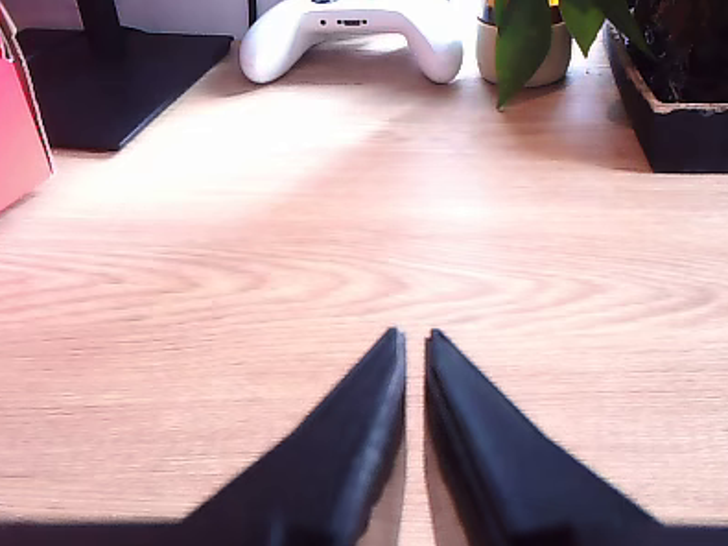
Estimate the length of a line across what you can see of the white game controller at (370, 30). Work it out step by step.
True span ≈ 14.5 cm
Edge pixels: (249, 30), (456, 30)
Span in pixels = 456 − 249 = 207 px
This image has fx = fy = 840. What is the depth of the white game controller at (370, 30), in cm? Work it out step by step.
Distance = focal length × true span ÷ span in pixels = 840 × 14.5 ÷ 207 = 58.8 cm
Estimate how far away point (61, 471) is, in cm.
29.9
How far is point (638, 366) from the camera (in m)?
0.329
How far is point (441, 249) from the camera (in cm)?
40.3
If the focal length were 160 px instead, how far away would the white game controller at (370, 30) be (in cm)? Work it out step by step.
Distance = focal length × true span ÷ span in pixels = 160 × 14.5 ÷ 207 = 11.2 cm
